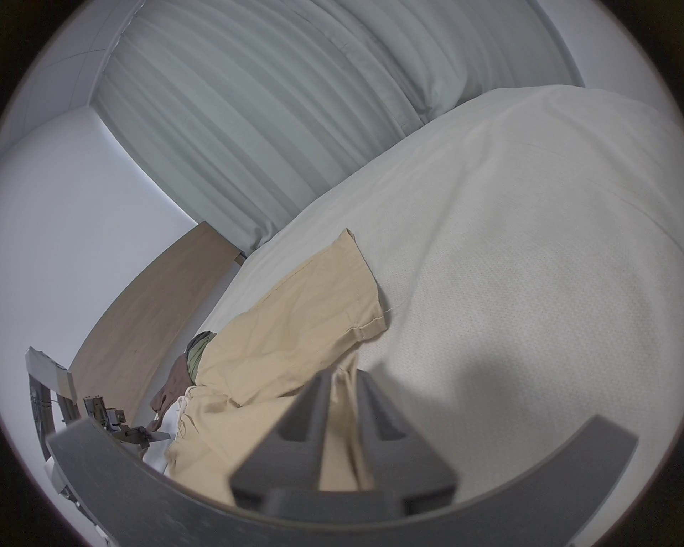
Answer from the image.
The camera is separated from the surface at column 206, row 191 by 104.3 cm.
Measured from the camera, the surface at column 336, row 108 sits behind the surface at column 327, row 264 by 47.8 cm.
The z-distance from the camera to the surface at column 446, row 166 is 26.0 cm.
The distance between the lens and the surface at column 356, row 225 is 33.6 cm.
Of the two, the surface at column 477, row 222 and the surface at column 316, row 111, the farther is the surface at column 316, row 111.
The estimated distance from the surface at column 356, row 225 to the surface at column 327, row 264 is 10.8 cm.
